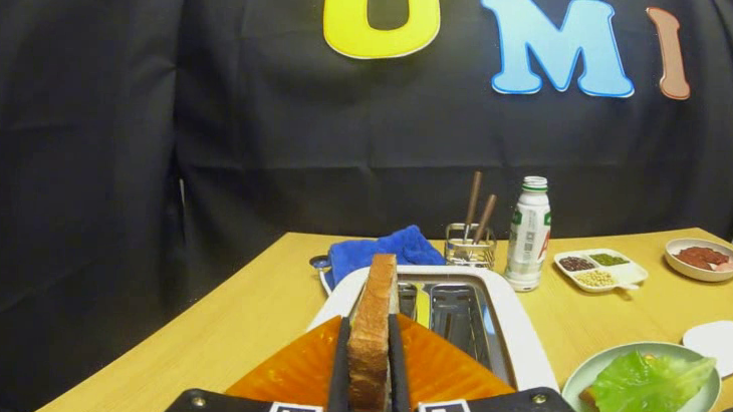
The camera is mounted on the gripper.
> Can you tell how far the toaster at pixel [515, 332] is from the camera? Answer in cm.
15.5 centimeters
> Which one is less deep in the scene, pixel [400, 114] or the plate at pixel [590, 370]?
The plate at pixel [590, 370]
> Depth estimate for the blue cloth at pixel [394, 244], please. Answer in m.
0.530 meters
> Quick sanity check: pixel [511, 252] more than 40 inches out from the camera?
No
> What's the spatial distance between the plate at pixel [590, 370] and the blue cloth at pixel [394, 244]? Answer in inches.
14.6 inches
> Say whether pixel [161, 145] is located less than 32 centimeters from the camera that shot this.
No
